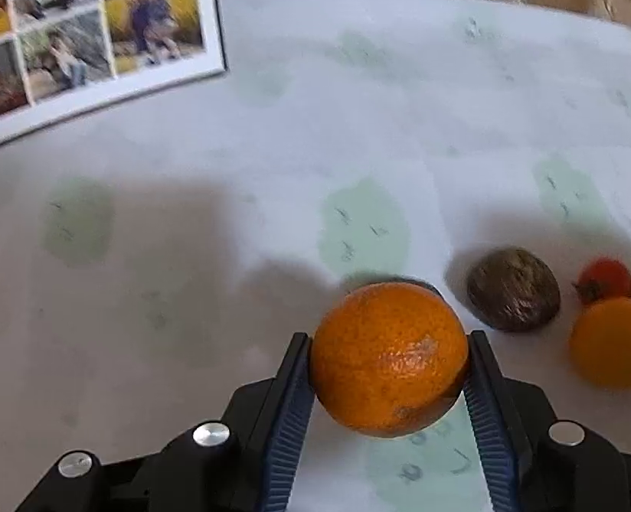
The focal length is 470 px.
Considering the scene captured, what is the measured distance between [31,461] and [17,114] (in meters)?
0.23

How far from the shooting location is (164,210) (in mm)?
233

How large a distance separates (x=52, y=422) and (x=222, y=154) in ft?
0.55

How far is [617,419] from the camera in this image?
15.3cm

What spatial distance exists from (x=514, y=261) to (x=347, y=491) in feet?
0.37

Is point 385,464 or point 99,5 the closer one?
point 385,464

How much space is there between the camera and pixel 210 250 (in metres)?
0.22

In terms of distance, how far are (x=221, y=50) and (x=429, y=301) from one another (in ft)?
0.91

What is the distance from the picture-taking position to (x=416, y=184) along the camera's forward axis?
9.52 inches

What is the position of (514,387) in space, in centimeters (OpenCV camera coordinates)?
(4.0, 2.8, 8.8)

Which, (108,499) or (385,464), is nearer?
(108,499)

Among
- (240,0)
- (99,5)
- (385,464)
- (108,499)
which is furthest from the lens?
(240,0)

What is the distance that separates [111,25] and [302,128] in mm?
155

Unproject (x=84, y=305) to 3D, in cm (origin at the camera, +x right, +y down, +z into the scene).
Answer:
(-10.6, 2.4, 19.7)

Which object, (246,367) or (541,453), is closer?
(541,453)

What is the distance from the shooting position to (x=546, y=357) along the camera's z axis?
0.574 ft

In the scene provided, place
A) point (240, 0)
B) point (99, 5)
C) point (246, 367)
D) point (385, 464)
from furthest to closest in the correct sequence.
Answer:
1. point (240, 0)
2. point (99, 5)
3. point (246, 367)
4. point (385, 464)

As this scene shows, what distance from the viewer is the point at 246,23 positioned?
0.35m

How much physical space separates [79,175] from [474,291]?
0.740 feet

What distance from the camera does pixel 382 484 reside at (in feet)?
0.48

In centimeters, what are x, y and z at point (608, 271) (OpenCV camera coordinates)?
(12.6, 0.8, 17.7)

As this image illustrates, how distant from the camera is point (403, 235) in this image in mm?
219

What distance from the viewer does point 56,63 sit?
26.8 cm
